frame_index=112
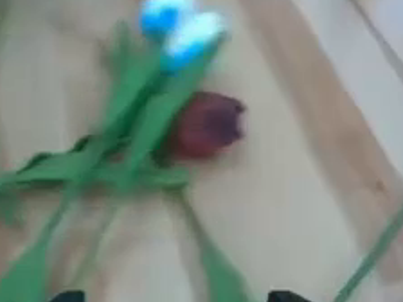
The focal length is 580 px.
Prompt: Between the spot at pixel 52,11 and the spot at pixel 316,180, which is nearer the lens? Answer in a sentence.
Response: Comparing how far the spot at pixel 316,180 and the spot at pixel 52,11 are from the camera, the nearer is the spot at pixel 316,180.

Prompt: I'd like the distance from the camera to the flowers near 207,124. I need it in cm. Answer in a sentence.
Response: The estimated depth of the flowers near 207,124 from the camera is 33.2 centimeters.

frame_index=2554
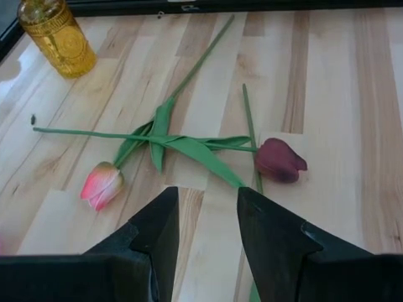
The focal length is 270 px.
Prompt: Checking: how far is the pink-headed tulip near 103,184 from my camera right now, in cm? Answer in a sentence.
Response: In camera coordinates, the pink-headed tulip near 103,184 has a depth of 25.7 centimeters.

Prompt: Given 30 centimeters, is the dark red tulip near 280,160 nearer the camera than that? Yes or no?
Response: Yes.

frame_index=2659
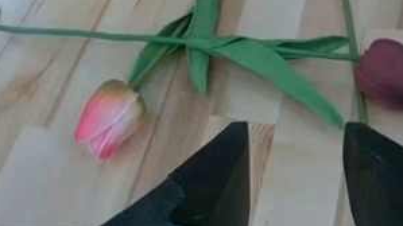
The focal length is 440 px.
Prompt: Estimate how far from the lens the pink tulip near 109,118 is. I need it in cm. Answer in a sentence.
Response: From where the picture was taken, the pink tulip near 109,118 is about 27.2 centimeters away.

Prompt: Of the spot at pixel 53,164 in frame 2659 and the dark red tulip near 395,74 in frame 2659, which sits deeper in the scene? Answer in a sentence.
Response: Of the spot at pixel 53,164 in frame 2659 and the dark red tulip near 395,74 in frame 2659, the one sitting further away is the spot at pixel 53,164 in frame 2659.

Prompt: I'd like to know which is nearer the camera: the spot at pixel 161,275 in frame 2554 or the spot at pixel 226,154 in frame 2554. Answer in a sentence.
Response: Of the spot at pixel 161,275 in frame 2554 and the spot at pixel 226,154 in frame 2554, the lower depth value goes to the spot at pixel 161,275 in frame 2554.

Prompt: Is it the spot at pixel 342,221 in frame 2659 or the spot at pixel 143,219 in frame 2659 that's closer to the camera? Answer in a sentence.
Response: The spot at pixel 342,221 in frame 2659 and the spot at pixel 143,219 in frame 2659 differ in depth, and the closer of them is the spot at pixel 143,219 in frame 2659.

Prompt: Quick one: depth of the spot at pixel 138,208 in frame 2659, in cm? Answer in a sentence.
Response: The spot at pixel 138,208 in frame 2659 has a depth from the camera of 6.8 centimeters.

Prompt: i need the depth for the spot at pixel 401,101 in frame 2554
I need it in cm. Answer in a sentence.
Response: Measured from the camera, the spot at pixel 401,101 in frame 2554 is 29.4 centimeters away.

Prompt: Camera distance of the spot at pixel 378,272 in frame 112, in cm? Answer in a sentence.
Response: The z-distance from the camera to the spot at pixel 378,272 in frame 112 is 31.0 centimeters.

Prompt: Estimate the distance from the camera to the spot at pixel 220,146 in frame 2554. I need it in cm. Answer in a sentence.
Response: The z-distance from the camera to the spot at pixel 220,146 in frame 2554 is 28.9 centimeters.

